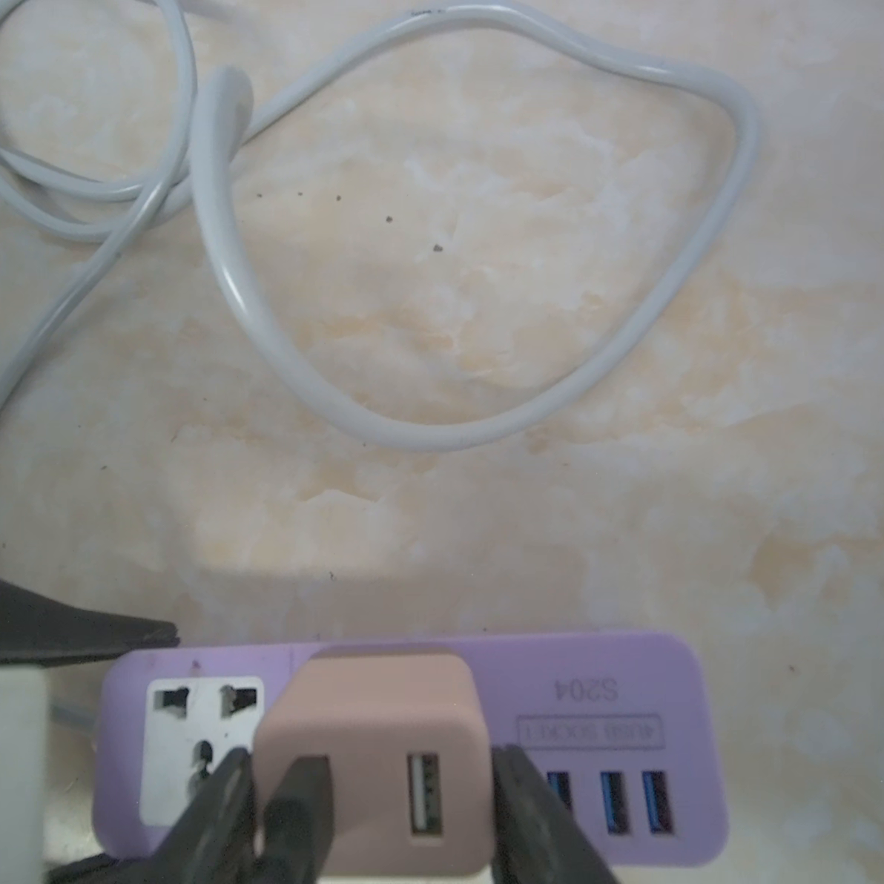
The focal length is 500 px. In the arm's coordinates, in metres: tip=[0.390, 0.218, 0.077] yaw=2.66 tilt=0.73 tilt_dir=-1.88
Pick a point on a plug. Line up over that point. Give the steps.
Plug: pixel (386, 704)
Spot straight below the gripper: (377, 744)
Gap right in the picture ≈ 0.003 m
Gap up in the picture ≈ 0.009 m
Picture right, in the arm's axes = (cos(yaw), sin(yaw)) = (cos(2.66), sin(2.66)) = (-0.886, 0.463)
Picture up, in the arm's axes = (-sin(yaw), cos(yaw)) = (-0.463, -0.886)
Move = gap right · picture right + gap up · picture up = 0.003 · (-0.886, 0.463) + 0.009 · (-0.463, -0.886) = (-0.007, -0.007) m
New position = tip + move = (0.390, 0.218) + (-0.007, -0.007) = (0.383, 0.211) m
Length of the move = √((-0.007)² + (-0.007)²) = 0.010 m
Lined up before the move (within 0.02 m)? 0.010 < 0.02, so yes
